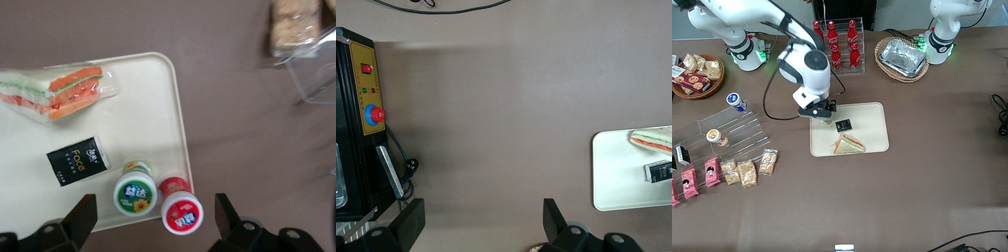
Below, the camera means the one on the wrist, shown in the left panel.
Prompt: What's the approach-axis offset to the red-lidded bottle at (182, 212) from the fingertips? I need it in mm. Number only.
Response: 102

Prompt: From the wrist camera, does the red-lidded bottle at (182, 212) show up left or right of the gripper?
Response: right

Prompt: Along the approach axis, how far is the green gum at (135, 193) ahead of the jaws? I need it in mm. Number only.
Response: 93

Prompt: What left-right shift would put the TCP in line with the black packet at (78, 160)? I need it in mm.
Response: left by 126

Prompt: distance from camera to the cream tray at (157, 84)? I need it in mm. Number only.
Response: 328

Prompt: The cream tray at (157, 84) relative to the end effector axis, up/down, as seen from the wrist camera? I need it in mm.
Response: up by 98

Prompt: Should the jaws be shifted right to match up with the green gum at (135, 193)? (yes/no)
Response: no

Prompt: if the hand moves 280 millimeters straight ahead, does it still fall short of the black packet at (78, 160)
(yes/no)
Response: no

